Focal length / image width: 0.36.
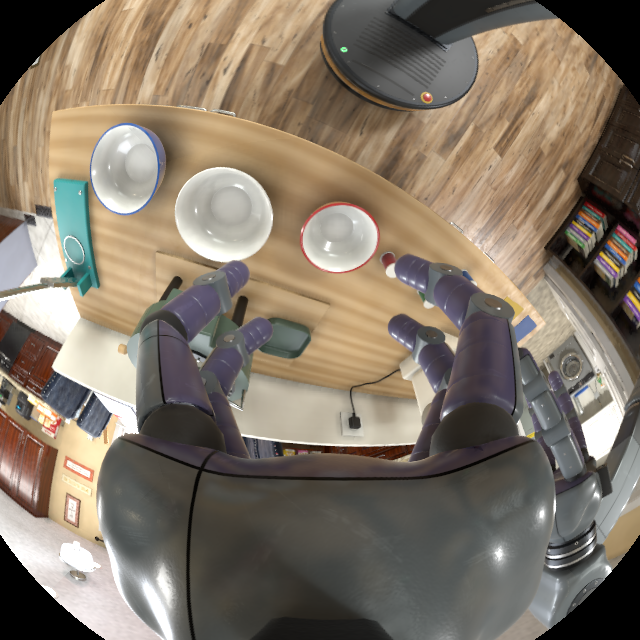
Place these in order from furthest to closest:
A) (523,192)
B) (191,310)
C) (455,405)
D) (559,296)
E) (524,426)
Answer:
1. (524,426)
2. (559,296)
3. (523,192)
4. (191,310)
5. (455,405)

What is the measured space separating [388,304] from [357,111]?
0.902m

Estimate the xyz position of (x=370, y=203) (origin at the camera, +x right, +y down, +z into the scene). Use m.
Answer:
(0.082, -0.189, 0.338)

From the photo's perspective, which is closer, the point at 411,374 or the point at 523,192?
the point at 411,374

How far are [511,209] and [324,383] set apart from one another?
1533 mm

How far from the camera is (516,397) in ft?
0.131

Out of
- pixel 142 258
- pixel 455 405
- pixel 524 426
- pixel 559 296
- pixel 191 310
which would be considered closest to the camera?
pixel 455 405

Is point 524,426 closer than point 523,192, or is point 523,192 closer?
point 523,192

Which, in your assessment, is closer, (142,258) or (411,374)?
(142,258)

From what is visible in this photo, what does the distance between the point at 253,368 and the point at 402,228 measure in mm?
551

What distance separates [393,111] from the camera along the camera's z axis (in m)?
0.705

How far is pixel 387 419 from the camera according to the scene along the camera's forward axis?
788mm

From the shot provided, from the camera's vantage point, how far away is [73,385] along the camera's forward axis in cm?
95.7

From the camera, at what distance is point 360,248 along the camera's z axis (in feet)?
1.221

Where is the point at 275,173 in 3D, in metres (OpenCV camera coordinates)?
(-0.067, -0.219, 0.296)

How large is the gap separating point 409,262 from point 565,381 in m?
4.418

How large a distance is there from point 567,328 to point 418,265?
409.5 centimetres

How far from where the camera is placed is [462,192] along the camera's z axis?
38.43 inches

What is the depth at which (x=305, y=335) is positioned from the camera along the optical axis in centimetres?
55.0

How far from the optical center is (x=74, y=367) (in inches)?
15.10

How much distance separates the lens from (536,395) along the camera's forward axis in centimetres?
11.2

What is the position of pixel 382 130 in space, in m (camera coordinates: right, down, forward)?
(0.283, -0.859, 0.780)

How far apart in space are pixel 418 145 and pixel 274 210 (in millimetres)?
977
